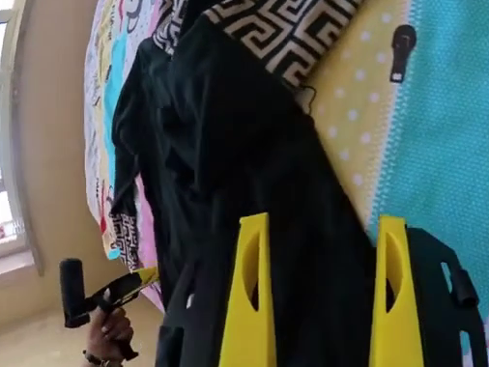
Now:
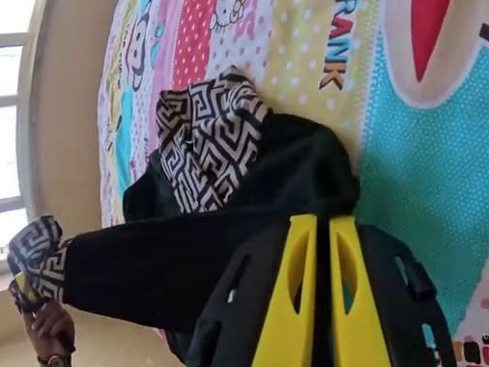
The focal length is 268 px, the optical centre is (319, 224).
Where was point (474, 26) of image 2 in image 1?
out of view
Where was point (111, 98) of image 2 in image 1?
[100, 52]
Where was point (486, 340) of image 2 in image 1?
out of view
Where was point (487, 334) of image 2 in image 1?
out of view
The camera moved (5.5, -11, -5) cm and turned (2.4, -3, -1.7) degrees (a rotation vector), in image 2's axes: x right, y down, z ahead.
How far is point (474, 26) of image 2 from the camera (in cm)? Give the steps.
Same point in image 1: out of view, so can't triangulate
Depth by eye ≈ 14.1 cm
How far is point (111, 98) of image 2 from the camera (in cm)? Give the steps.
Same point in image 1: (100, 52)
Lens distortion: too large to triangulate
Depth by eye ≈ 68.6 cm
